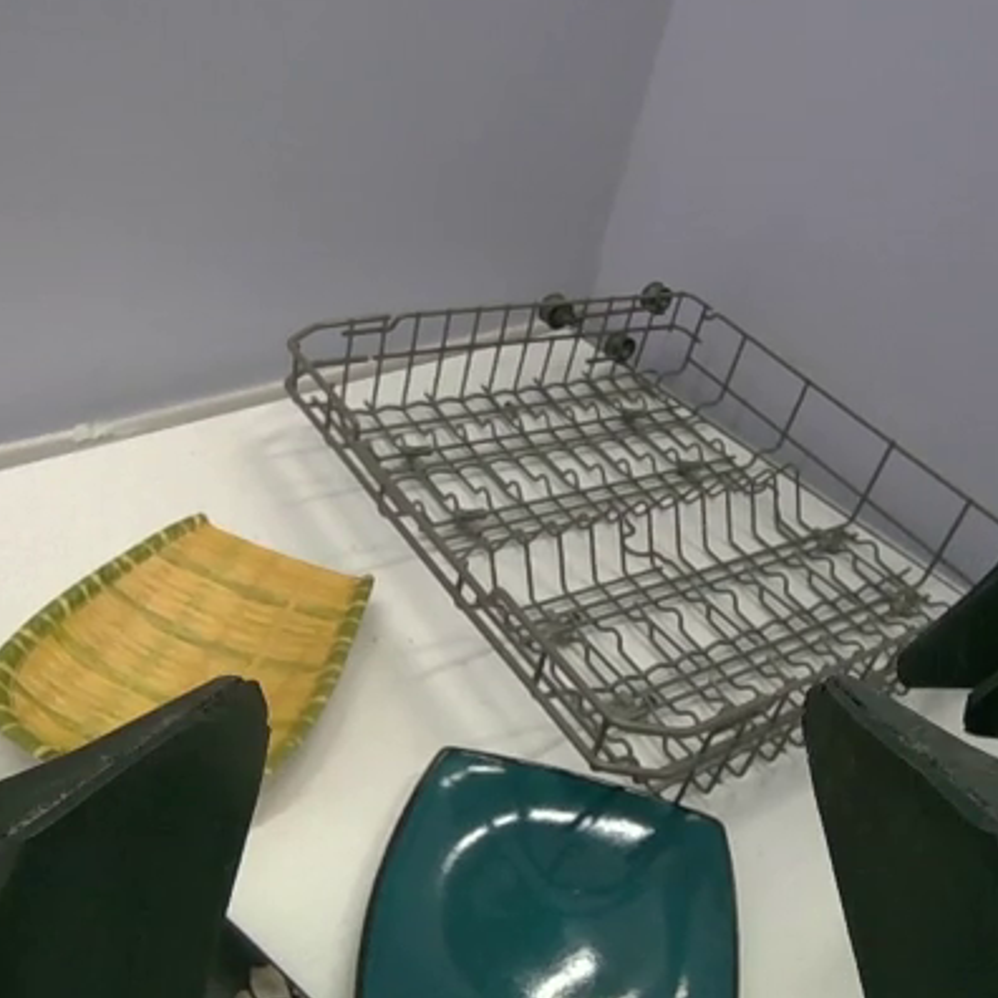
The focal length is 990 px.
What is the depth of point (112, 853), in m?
0.100
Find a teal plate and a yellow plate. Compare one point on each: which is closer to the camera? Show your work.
Teal plate: pixel (550, 931), depth ≈ 48.3 cm
Yellow plate: pixel (197, 603), depth ≈ 59.4 cm
Comparison: 48.3 < 59.4
Closer: teal plate
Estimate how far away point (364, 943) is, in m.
0.453
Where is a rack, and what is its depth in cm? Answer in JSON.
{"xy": [674, 533], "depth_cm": 79.9}
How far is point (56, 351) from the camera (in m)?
0.687
